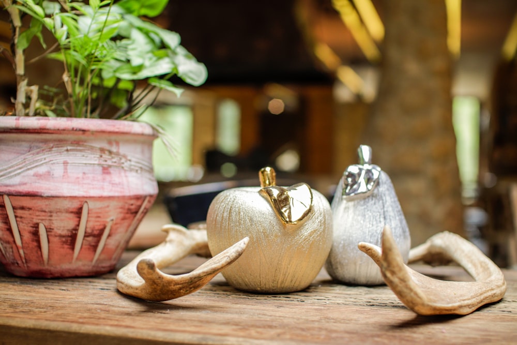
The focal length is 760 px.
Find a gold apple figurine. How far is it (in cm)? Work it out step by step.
Position in the image: (271, 234)
Opposite edges: (207, 214), (329, 251)
Size in the image = sqrt((329 - 207)^2 + (251 - 214)^2) = 127 px
Physical size: about 10.4 cm
Distance = focal length * physical size / size in the image = 760 * 10.4 / 127 = 62.2 cm
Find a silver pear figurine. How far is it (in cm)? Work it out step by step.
Position in the image: (363, 221)
Opposite edges: (356, 283), (370, 148)
Size in the image = sqrt((370 - 356)^2 + (283 - 148)^2) = 136 px
Physical size: about 12.1 cm
Distance = focal length * physical size / size in the image = 760 * 12.1 / 136 = 67.6 cm
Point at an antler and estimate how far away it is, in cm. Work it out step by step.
Position in the image: (435, 288)
Opposite edges: (359, 248), (505, 289)
Size in the image = sqrt((505 - 359)^2 + (289 - 248)^2) = 152 px
Physical size: about 11.5 cm
Distance = focal length * physical size / size in the image = 760 * 11.5 / 152 = 57.5 cm
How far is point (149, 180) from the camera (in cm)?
72.7
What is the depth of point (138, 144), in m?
0.714
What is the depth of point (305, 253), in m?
0.625
